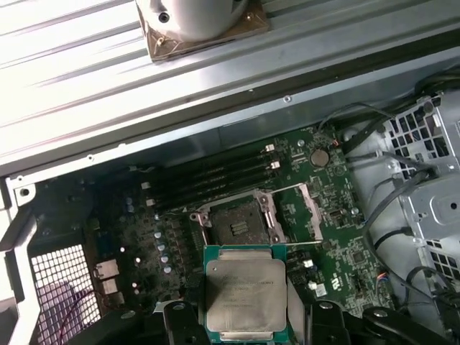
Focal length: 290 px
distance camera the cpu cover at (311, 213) 326 mm
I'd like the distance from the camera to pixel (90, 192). 292 mm
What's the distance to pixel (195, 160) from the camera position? 339 mm
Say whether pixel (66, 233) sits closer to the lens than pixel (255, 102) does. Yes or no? No
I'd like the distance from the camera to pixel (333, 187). 334 mm
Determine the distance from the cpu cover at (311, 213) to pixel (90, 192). 241 mm
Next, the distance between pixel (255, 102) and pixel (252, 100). 2 mm
